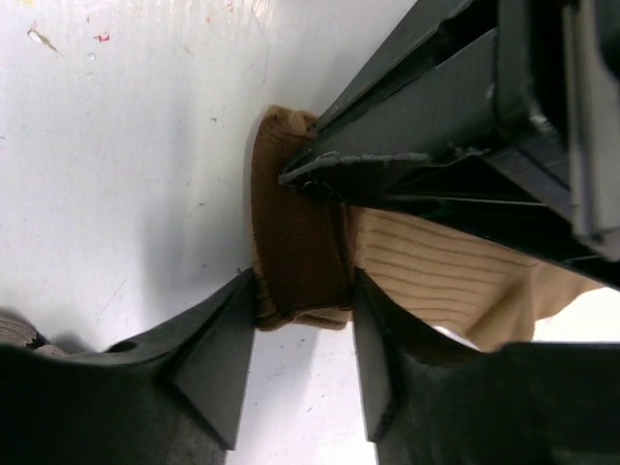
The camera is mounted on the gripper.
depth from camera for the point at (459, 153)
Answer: ~2.4 in
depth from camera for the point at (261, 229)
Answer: ~5.3 in
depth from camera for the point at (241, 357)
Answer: ~4.5 in
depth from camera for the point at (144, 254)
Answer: ~5.2 in
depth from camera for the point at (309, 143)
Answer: ~4.6 in
